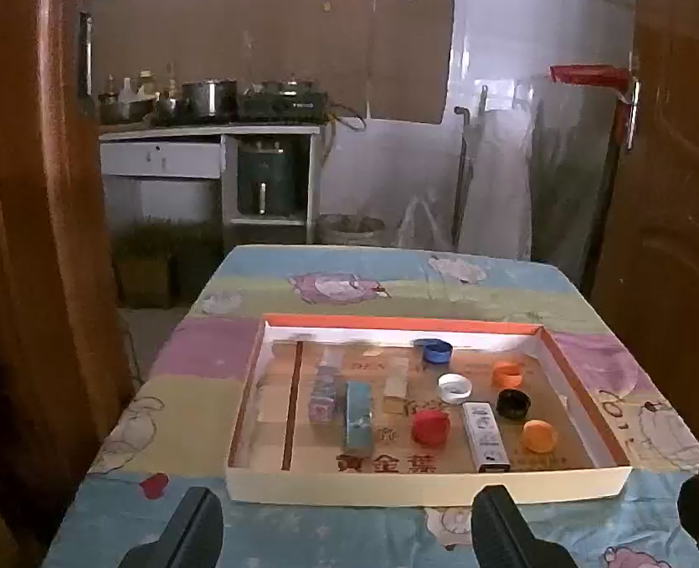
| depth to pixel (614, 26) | 200.7 centimeters |
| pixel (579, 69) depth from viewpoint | 163.9 centimeters |
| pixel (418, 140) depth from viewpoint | 223.2 centimeters |
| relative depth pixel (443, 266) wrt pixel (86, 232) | 42.2 centimeters |
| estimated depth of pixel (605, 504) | 33.1 centimeters |
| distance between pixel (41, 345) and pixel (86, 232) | 9.5 centimeters |
